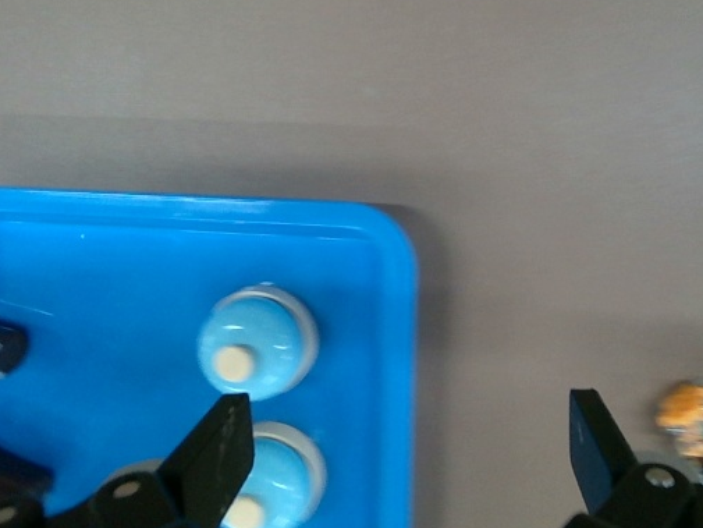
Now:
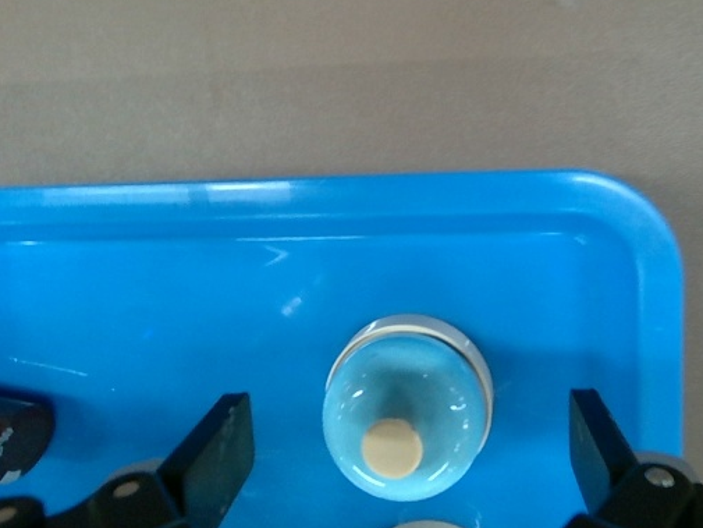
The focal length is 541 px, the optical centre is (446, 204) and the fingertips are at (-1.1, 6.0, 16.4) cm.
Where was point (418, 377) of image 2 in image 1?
[257, 323]
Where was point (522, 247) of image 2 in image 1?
[334, 247]
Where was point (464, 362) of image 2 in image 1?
[289, 316]
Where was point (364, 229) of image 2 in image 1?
[241, 229]
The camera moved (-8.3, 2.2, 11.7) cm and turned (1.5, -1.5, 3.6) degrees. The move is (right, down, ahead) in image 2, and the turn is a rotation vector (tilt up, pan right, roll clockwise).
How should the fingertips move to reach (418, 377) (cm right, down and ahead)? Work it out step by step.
Match in image 1: (257, 323)
Lens distortion: small
With the camera's turn undone = (257, 323) rotated by (-1.5, 1.5, -3.6) degrees = (280, 348)
Parallax in x = 280 - 418 = -138 px
Pixels from centre = 280 - 446 = -166 px
Depth = (focal length * move right - pixels from centre * move ahead) / parallax = (541 * (-8.3) - (-166) * 11.7) / (-138) = (-4490.3 - (-1942.2)) / (-138) = -2548.1 / (-138) = 18.5 cm
Right of the camera = (x - centre x) * depth / focal length = (418 - 446) * 18.5 / 541 = -1.0 cm
Down from the camera = (y - centre y) * depth / focal length = (377 - 204) * 18.5 / 541 = 5.9 cm
Offset = (right, down, depth) - fingertips = (-1.0, 5.9, 18.5) - (-1.1, 6.0, 16.4) = (0.1, -0.1, 2.1) cm
Would the fingertips close on that exact spot? no
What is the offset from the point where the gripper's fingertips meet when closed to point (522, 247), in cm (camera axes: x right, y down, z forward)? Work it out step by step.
Match in image 1: (334, 247)
Lens distortion: small
With the camera's turn undone = (334, 247) rotated by (-1.5, 1.5, -3.6) degrees = (352, 268)
Parallax in x = 352 - 522 = -170 px
Pixels from centre = 352 - 446 = -94 px
Depth = (focal length * move right - pixels from centre * move ahead) / parallax = (541 * (-8.3) - (-94) * 11.7) / (-170) = (-4490.3 - (-1099.8)) / (-170) = -3390.5 / (-170) = 19.9 cm
Right of the camera = (x - centre x) * depth / focal length = (522 - 446) * 19.9 / 541 = 2.8 cm
Down from the camera = (y - centre y) * depth / focal length = (247 - 204) * 19.9 / 541 = 1.6 cm
Offset = (right, down, depth) - fingertips = (2.8, 1.6, 19.9) - (-1.1, 6.0, 16.4) = (3.9, -4.4, 3.5) cm
Would the fingertips close on that exact spot? no
